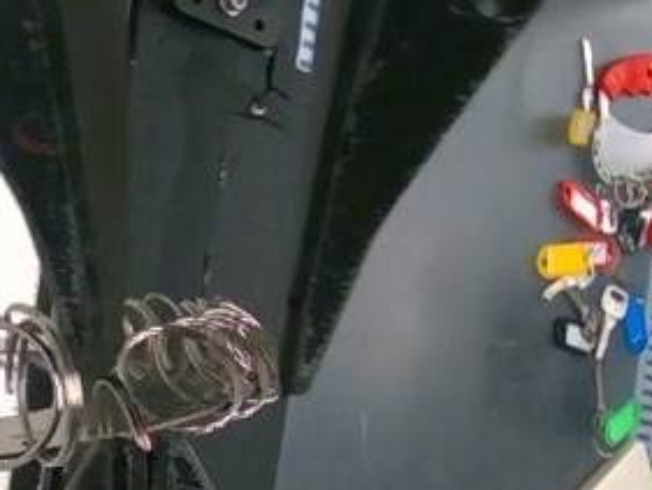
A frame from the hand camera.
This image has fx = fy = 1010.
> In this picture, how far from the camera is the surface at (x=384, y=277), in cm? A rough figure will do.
Approximately 60 centimetres.
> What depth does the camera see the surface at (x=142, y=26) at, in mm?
Approximately 490 millimetres.
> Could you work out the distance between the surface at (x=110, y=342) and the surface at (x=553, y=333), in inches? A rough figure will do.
Approximately 23 inches.
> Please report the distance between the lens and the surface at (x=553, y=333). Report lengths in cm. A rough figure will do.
Approximately 71 centimetres.
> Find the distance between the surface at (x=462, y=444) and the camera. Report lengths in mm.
Approximately 641 millimetres.
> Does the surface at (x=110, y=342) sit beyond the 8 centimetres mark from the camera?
Yep.
